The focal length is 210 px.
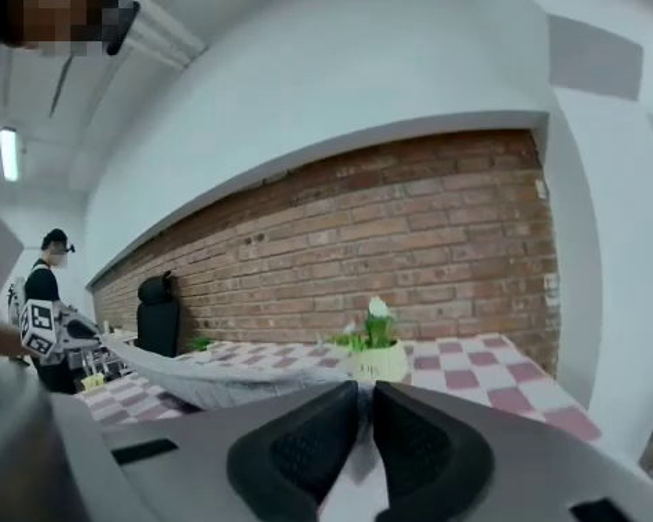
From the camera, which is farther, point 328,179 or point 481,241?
point 328,179

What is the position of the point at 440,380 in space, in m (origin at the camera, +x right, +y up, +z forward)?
(0.220, -0.242, 0.333)

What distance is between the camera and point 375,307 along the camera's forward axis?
1.345 feet

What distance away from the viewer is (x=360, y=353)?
405 millimetres

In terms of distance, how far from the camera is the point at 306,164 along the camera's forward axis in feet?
2.649

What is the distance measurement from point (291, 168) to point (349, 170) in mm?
255

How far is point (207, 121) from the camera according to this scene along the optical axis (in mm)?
924

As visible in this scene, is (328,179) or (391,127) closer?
(391,127)

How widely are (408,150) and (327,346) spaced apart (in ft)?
2.439

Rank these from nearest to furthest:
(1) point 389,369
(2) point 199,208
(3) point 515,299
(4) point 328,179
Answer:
(1) point 389,369, (3) point 515,299, (4) point 328,179, (2) point 199,208

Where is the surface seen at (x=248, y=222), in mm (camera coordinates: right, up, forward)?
(-346, 171, 923)

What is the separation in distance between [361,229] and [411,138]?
1.209ft

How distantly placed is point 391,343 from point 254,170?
2.472 ft

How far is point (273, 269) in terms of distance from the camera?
85.3cm

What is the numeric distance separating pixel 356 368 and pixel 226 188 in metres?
0.867

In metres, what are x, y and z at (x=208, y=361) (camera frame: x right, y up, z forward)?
(-0.440, -0.348, 0.680)

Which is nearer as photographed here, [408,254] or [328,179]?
[408,254]

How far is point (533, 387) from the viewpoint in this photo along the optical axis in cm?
20.3

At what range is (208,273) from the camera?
40.97 inches

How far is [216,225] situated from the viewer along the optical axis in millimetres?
1023

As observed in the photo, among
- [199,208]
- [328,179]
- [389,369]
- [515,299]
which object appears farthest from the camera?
[199,208]

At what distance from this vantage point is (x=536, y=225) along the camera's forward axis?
44.1cm

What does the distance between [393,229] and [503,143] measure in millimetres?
492
